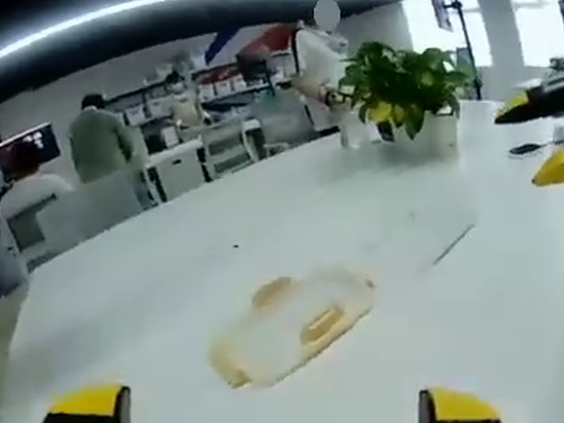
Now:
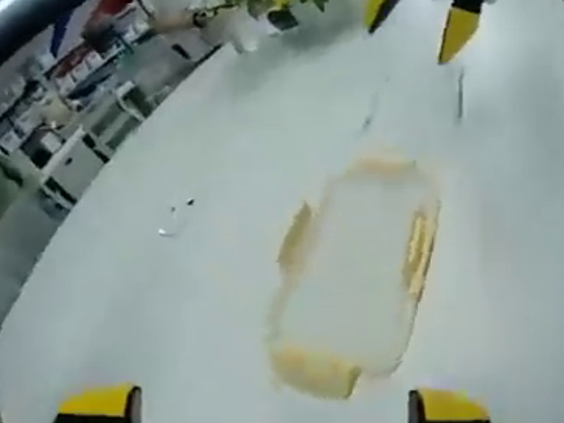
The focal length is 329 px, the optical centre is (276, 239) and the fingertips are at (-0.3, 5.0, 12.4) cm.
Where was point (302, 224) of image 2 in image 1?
[281, 285]
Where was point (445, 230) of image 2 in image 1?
[357, 329]
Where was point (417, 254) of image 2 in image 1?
[321, 328]
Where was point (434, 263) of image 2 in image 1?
[336, 343]
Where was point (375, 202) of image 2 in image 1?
[332, 295]
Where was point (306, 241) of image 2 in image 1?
[281, 297]
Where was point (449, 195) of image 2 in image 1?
[377, 310]
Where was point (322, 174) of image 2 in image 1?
[315, 262]
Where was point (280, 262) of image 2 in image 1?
[254, 299]
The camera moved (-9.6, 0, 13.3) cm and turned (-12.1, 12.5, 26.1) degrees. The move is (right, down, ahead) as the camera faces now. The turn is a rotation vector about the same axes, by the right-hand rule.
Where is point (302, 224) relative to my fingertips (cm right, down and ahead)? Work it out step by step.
In image 1: (281, 285)
Lens distortion: small
Without the rotation = (281, 285) rotated by (12.1, -12.5, -26.1) degrees = (215, 227)
Parallax in x = 215 − 302 = -87 px
Pixels from centre = 215 − 276 = -61 px
Depth = (focal length × move right − pixels from centre × move ahead) / parallax = (329 × (-9.6) − (-61) × 13.3) / (-87) = (-3158.4 − (-811.3)) / (-87) = -2347.1 / (-87) = 27.0 cm
Right of the camera = (x − centre x) × depth / focal length = (302 − 276) × 27.0 / 329 = 2.1 cm
Down from the camera = (y − centre y) × depth / focal length = (224 − 239) × 27.0 / 329 = -1.2 cm
Offset = (right, down, depth) − fingertips = (2.1, -1.2, 27.0) − (-0.3, 5.0, 12.4) = (2.4, -6.2, 14.6) cm
Between the fingers? no
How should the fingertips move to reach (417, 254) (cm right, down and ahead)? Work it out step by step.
In image 1: (321, 328)
Lens distortion: small
Without the rotation = (321, 328) rotated by (12.1, -12.5, -26.1) degrees = (269, 246)
Parallax in x = 269 − 417 = -148 px
Pixels from centre = 269 − 276 = -7 px
Depth = (focal length × move right − pixels from centre × move ahead) / parallax = (329 × (-9.6) − (-7) × 13.3) / (-148) = (-3158.4 − (-93.1)) / (-148) = -3065.3 / (-148) = 20.7 cm
Right of the camera ≈ 9.5 cm
Down from the camera ≈ 1.0 cm
Offset = (right, down, depth) − fingertips = (9.5, 1.0, 20.7) − (-0.3, 5.0, 12.4) = (9.8, -4.0, 8.3) cm
Between the fingers? no
